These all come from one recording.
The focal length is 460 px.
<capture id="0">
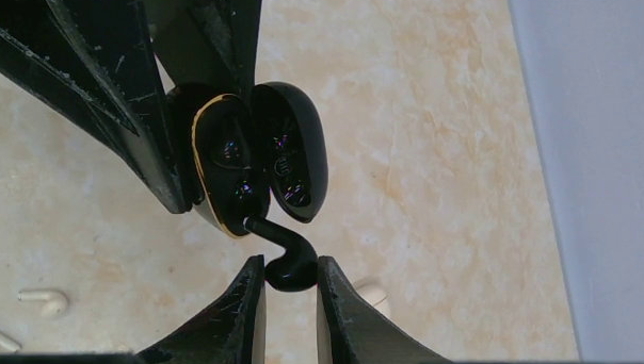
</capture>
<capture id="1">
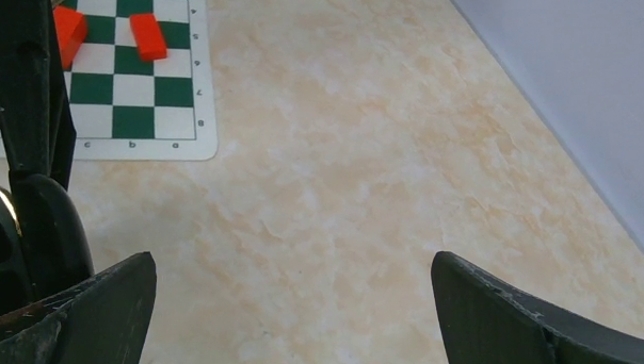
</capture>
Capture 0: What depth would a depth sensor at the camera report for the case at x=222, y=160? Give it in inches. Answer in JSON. {"answer_in": 5}
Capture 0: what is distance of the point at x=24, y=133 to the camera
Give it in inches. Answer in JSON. {"answer_in": 12}
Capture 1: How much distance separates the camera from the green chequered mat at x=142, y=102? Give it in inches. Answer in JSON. {"answer_in": 17}
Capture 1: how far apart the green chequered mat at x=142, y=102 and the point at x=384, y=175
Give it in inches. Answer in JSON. {"answer_in": 10}
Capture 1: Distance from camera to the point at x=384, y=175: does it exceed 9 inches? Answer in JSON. {"answer": true}
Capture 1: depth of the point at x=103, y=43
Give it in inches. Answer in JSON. {"answer_in": 18}
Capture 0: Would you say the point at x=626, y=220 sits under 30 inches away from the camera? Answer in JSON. {"answer": true}
